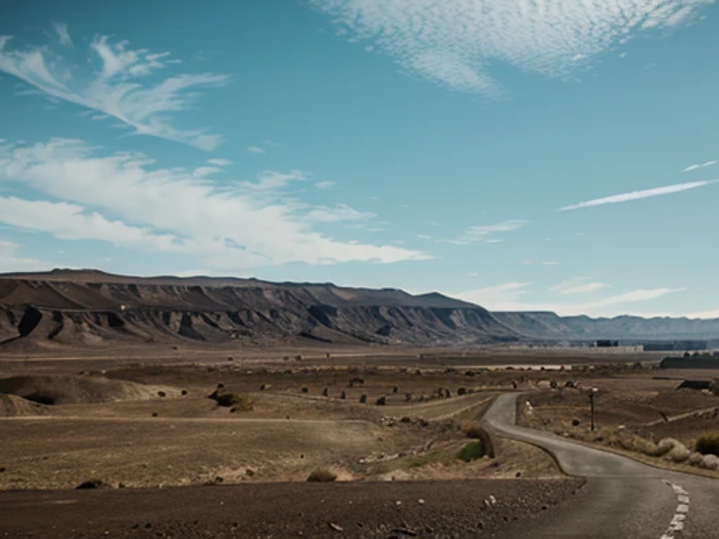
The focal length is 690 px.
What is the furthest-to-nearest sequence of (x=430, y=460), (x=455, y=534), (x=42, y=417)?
(x=42, y=417) → (x=430, y=460) → (x=455, y=534)

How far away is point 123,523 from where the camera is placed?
13.0 metres

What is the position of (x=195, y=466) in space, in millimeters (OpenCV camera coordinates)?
(-7377, 9184, 32966)

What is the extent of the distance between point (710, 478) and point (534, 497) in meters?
10.9

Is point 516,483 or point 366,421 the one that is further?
point 366,421

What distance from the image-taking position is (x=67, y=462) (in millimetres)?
31457

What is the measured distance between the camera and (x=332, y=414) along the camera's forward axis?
64391 mm

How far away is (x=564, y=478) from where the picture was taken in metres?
21.0

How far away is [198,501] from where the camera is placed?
15977 mm

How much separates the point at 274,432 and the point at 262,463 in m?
9.51

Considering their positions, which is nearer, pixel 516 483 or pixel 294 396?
pixel 516 483

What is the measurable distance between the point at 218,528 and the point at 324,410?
5619 centimetres

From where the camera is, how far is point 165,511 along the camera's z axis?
14585 mm

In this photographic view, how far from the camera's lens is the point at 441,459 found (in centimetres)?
3931

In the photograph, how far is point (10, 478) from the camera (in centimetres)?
2706

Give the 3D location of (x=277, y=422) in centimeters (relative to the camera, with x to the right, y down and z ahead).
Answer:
(-564, 1110, 5038)

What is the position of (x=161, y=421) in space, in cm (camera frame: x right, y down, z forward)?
(-1247, 995, 4654)

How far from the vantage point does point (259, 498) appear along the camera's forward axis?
51.1 ft

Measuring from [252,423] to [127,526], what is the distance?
3641 cm

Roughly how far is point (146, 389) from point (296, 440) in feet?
109

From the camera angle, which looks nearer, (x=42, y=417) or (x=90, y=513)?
(x=90, y=513)

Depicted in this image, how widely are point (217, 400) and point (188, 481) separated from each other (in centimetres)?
3540

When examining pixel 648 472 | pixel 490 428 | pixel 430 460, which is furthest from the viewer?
pixel 490 428
